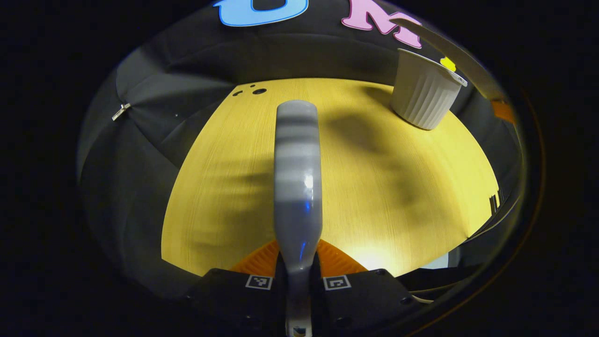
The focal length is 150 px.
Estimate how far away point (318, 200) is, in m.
0.102
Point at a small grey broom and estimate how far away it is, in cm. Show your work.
Position in the image: (298, 178)
Opposite edges: (274, 219), (322, 218)
Size in pixels = √((322 − 274)² + (219 − 218)²) = 48 px
Real size ≈ 3.3 cm
Depth = focal length × real size / size in pixels = 150 × 3.3 / 48 = 10.3 cm
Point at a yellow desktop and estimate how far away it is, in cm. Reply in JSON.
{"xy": [224, 187], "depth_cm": 22.7}
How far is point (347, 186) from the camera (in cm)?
21.8
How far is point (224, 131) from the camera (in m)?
0.316
